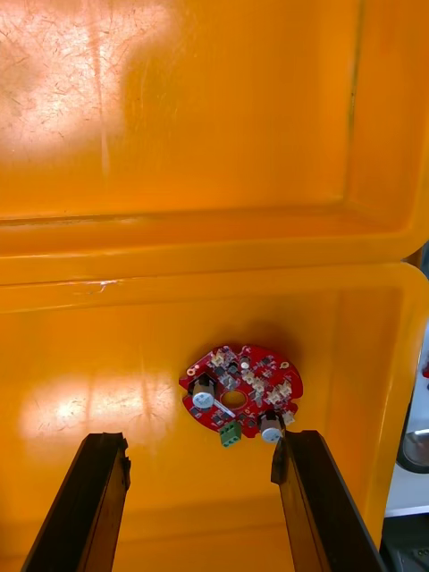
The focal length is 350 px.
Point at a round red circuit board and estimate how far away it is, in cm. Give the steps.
Position in the image: (261, 380)
Edges: (180, 378), (293, 399)
Apparent size = √((293 - 180)² + (399 - 378)²) = 115 px
True size ≈ 8.8 cm
Distance from the camera = focal length · true size / apparent size = 350 · 8.8 / 115 = 26.8 cm
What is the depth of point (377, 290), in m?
0.210
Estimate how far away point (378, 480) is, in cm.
23.6
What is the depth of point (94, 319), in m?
0.246
